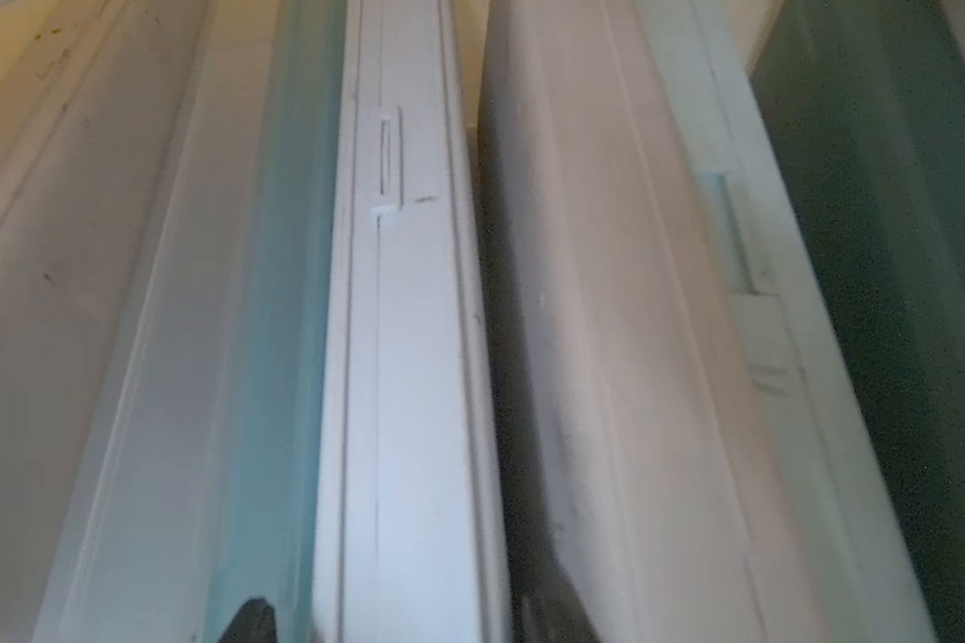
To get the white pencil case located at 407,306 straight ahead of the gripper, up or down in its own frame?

up

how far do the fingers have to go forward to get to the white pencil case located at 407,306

about 1.1 inches

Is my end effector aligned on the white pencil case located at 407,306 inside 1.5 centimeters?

no

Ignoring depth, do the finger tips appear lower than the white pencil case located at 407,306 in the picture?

yes

